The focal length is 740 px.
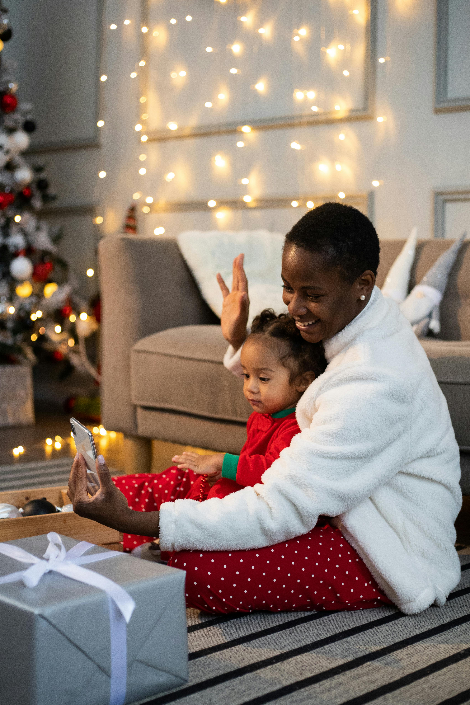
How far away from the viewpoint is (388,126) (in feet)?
9.13

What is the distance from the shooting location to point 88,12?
3.68 m

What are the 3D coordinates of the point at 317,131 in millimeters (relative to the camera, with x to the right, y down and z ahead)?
(327, -880, 2967)

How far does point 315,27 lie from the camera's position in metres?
2.94

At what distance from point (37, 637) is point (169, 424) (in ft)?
4.23

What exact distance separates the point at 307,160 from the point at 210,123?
1.81ft

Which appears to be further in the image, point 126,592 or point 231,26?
point 231,26

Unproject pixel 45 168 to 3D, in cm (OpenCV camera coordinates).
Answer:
(-92, -90, 363)

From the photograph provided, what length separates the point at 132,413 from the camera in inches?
85.7

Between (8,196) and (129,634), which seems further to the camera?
(8,196)

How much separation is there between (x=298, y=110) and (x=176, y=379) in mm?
1508

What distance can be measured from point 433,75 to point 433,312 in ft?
3.58

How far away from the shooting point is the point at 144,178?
3.53 meters

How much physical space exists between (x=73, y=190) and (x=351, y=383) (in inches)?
118

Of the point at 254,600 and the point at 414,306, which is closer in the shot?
the point at 254,600

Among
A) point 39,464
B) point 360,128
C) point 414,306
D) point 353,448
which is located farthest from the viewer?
point 360,128

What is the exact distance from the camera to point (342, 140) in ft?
9.52

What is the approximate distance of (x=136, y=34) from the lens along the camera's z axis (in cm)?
349

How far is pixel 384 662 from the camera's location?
1.02m

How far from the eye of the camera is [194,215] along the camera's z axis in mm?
3379

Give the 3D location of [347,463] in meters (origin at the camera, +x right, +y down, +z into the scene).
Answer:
(0.17, 0.17, 1.13)

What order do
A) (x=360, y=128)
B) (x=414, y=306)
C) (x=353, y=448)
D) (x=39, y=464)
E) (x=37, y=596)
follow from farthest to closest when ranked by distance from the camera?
(x=360, y=128) > (x=39, y=464) > (x=414, y=306) > (x=353, y=448) > (x=37, y=596)

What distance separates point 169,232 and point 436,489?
2.45m
